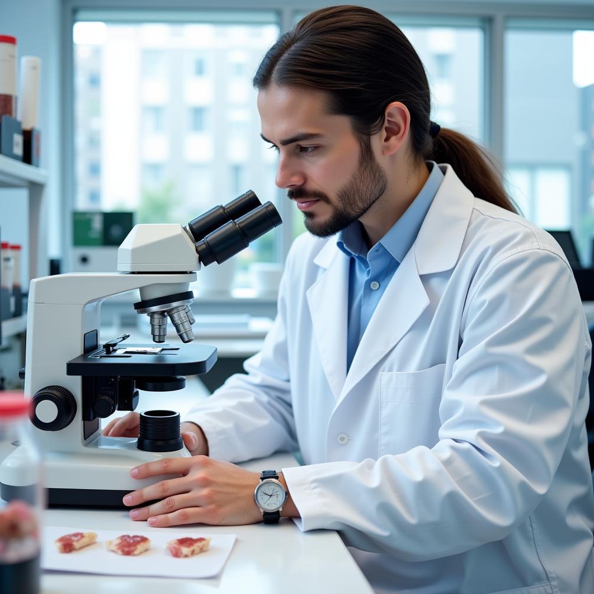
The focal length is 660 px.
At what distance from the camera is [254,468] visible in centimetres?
117

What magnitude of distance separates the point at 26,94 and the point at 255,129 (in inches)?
61.4

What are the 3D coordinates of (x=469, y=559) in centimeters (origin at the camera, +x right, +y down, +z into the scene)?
(27, 41, 103)

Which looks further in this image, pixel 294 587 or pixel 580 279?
pixel 580 279

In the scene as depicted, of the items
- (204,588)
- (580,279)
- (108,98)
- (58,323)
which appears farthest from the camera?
(108,98)

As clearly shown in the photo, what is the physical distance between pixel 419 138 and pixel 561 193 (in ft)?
8.30

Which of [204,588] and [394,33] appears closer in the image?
[204,588]

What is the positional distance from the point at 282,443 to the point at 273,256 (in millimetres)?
2149

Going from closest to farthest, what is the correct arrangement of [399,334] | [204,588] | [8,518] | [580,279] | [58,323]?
[8,518], [204,588], [58,323], [399,334], [580,279]

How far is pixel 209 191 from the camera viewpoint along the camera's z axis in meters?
3.29

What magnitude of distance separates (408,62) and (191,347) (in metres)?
0.67

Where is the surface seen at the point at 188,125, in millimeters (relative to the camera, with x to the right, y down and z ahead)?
(-540, -851, 3292)

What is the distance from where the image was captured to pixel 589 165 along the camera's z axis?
3.53 metres

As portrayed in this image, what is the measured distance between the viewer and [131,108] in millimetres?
3269

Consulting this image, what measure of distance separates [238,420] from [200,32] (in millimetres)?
2605

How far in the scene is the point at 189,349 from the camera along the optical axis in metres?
1.07

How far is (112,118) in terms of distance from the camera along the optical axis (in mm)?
3279

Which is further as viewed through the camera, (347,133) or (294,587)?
(347,133)

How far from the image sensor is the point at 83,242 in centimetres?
274

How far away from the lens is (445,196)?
48.9 inches

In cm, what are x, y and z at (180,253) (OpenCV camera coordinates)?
(-17, -6, 97)

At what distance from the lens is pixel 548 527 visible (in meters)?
1.05

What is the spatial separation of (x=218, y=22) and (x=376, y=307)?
8.45 ft
